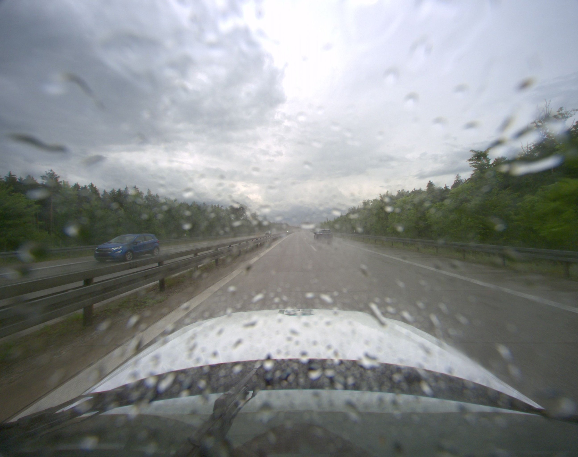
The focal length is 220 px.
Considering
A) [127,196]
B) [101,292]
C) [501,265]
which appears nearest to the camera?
[101,292]

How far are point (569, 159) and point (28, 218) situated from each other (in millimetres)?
29965

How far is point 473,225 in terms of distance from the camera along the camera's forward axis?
14.1 meters

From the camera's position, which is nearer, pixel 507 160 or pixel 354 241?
pixel 507 160

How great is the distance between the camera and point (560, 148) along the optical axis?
8628 millimetres

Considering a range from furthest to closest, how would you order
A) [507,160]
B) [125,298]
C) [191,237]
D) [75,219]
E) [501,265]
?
1. [191,237]
2. [75,219]
3. [507,160]
4. [501,265]
5. [125,298]

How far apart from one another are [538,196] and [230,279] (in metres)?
13.8

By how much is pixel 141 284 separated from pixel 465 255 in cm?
1512

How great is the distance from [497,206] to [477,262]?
17.6 feet

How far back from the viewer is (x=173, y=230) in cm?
3458

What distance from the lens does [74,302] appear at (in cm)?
321

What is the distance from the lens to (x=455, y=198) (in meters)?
15.2

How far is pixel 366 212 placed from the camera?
35.2m

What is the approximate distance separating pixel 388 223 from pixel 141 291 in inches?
1015

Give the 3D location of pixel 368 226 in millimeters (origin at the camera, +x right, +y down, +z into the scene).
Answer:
(11456, -118, 32814)

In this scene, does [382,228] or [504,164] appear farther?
[382,228]

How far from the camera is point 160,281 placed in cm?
590

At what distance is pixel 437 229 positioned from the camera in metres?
16.9

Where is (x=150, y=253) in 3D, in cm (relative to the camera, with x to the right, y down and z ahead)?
(-971, 174, 1469)

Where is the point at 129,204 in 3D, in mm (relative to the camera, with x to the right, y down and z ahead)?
(-19104, -2556, 25267)

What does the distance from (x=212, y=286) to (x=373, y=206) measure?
93.9ft

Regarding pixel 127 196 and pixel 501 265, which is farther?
pixel 127 196

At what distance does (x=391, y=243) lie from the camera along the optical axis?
2129 cm
